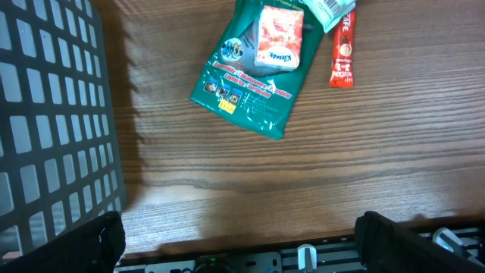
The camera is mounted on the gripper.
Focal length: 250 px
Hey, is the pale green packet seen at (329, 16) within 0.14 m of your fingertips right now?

No.

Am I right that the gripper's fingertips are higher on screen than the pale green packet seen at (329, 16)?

No.

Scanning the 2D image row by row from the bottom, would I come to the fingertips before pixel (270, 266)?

No.

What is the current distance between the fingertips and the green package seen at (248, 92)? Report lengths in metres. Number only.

0.256

